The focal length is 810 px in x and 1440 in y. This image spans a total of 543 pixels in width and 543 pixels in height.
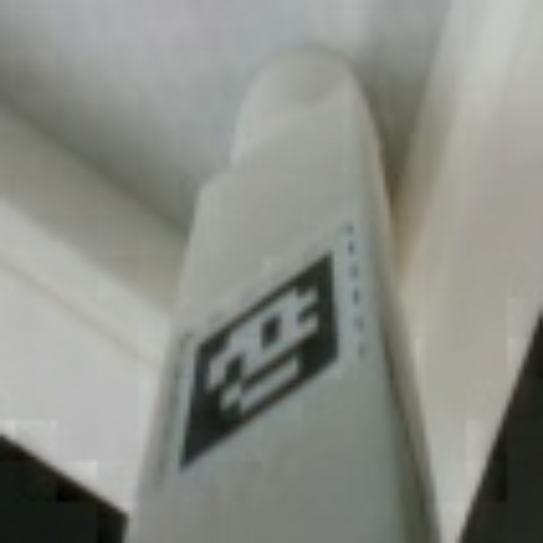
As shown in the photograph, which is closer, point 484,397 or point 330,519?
point 330,519

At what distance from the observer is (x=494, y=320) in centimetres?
16.2

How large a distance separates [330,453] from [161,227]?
0.344ft

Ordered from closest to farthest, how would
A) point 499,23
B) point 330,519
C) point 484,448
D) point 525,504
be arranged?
point 330,519
point 499,23
point 484,448
point 525,504

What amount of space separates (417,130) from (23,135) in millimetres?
86

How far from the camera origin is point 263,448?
3.65 inches

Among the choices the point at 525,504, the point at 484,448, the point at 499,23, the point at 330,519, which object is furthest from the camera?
the point at 525,504

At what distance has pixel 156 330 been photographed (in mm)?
165

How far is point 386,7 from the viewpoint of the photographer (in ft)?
0.575

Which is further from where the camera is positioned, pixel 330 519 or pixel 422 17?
pixel 422 17

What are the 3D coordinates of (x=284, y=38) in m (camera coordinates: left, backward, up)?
(-0.003, -0.178, 0.029)

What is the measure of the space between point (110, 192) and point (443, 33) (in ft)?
0.250

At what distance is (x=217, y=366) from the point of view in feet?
0.356

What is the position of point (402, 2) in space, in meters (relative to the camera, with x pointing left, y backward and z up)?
(-0.028, -0.175, 0.033)

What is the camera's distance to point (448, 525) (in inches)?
6.86

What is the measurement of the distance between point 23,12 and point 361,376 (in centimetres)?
11.3

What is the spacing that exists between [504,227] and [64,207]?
0.294 ft

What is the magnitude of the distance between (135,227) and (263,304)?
0.238ft

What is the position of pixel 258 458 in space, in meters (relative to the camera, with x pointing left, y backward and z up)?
(0.001, -0.092, -0.012)

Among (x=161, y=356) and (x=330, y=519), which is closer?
(x=330, y=519)

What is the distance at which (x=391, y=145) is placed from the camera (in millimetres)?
181

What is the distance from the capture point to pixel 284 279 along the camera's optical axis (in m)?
0.116

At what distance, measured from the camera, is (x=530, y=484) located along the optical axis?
20.2cm
